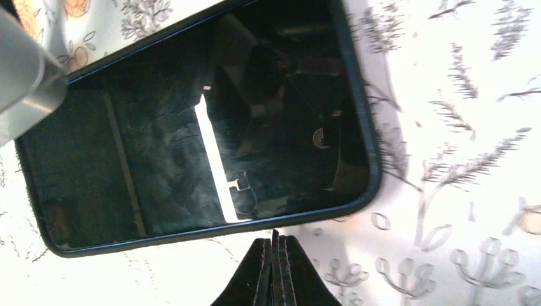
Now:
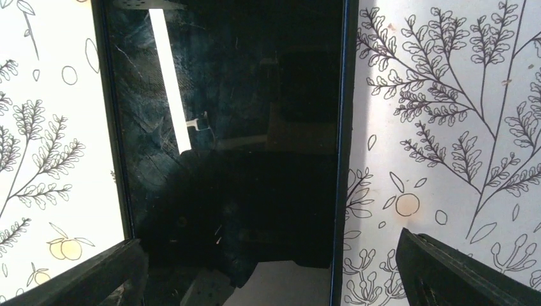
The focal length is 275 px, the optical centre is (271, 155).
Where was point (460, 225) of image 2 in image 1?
[406, 229]
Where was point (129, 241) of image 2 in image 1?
on the gripper
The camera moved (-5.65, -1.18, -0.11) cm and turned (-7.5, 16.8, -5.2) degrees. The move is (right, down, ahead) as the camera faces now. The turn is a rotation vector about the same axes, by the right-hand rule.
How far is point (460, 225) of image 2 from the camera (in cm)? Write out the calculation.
Same point in image 1: (406, 229)
Lens distortion: small
Without the rotation = (406, 229) rotated by (7.5, -16.8, 5.2) degrees = (309, 194)
Disparity in x = 309 - 460 = -151 px
Pixels from centre = 309 - 271 = 38 px
Depth = (focal length * move right - pixels from centre * move ahead) / disparity = (275 * (-5.65) - 38 * (-0.11)) / (-151) = (-1553.75 - (-4.18)) / (-151) = -1549.57 / (-151) = 10.3 cm
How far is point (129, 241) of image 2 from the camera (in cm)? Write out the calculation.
Same point in image 1: it moves with the camera, so can't triangulate
Depth by eye ~ 8.7 cm
